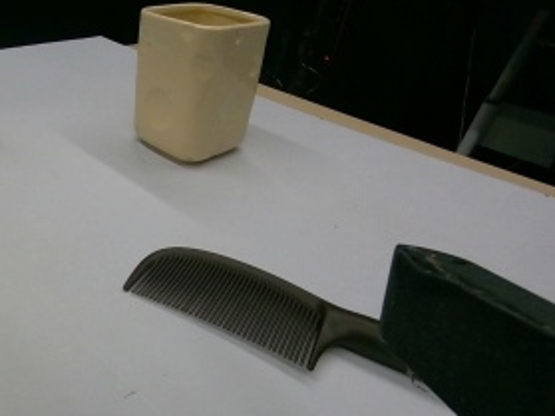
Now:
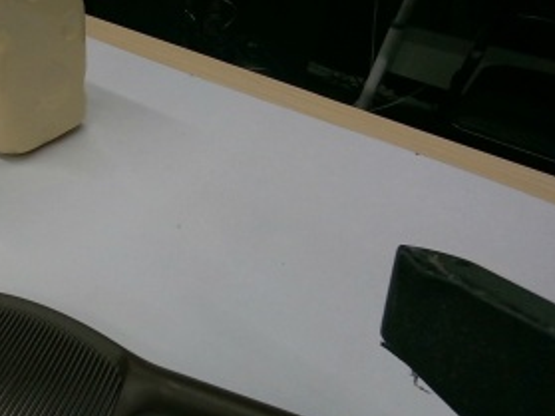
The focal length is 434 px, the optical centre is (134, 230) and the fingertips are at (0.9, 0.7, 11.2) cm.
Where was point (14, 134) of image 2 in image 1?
[197, 145]
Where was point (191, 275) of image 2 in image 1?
[354, 262]
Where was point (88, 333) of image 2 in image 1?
[288, 286]
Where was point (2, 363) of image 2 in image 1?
[223, 296]
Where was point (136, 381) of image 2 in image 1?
[333, 320]
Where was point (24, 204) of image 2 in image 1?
[206, 198]
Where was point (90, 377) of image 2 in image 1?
[294, 313]
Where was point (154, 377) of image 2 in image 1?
[352, 319]
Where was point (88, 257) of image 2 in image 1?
[267, 240]
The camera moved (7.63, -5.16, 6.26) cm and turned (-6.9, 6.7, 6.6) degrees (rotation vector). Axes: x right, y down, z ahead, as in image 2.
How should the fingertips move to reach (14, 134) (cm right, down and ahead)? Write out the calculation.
Same point in image 1: (197, 145)
Lens distortion: small
Without the rotation = (197, 145) rotated by (6.9, -6.7, -6.6) degrees = (134, 86)
Disparity in x = 134 - 14 = 120 px
Pixels from centre = 134 - 134 = 0 px
Depth = (focal length · move right - pixels from centre · move ahead) / disparity = (434 · 7.63 - 0 · 6.26) / 120 = (3311.42 - 0) / 120 = 3311.42 / 120 = 27.6 cm
Right of the camera = (x - centre x) · depth / focal length = (14 - 134) · 27.6 / 434 = -7.6 cm
Down from the camera = (y - centre y) · depth / focal length = (134 - 230) · 27.6 / 434 = -6.1 cm
From the fingertips = (right, down, depth) - fingertips = (-7.6, -6.1, 27.6) - (0.9, 0.7, 11.2) = (-8.5, -6.8, 16.4) cm
Between the fingers? no
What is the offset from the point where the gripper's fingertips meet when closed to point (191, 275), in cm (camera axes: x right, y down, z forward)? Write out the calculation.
Same point in image 1: (354, 262)
Lens distortion: small
Without the rotation = (354, 262) rotated by (6.9, -6.7, -6.6) degrees = (293, 188)
Disparity in x = 293 - 191 = 102 px
Pixels from centre = 293 - 134 = 159 px
Depth = (focal length · move right - pixels from centre · move ahead) / disparity = (434 · 7.63 - 159 · 6.26) / 102 = (3311.42 - 995.34) / 102 = 2316.08 / 102 = 22.7 cm
Right of the camera = (x - centre x) · depth / focal length = (191 - 134) · 22.7 / 434 = 3.0 cm
Down from the camera = (y - centre y) · depth / focal length = (275 - 230) · 22.7 / 434 = 2.4 cm
From the fingertips = (right, down, depth) - fingertips = (3.0, 2.4, 22.7) - (0.9, 0.7, 11.2) = (2.1, 1.7, 11.5) cm
Between the fingers? no
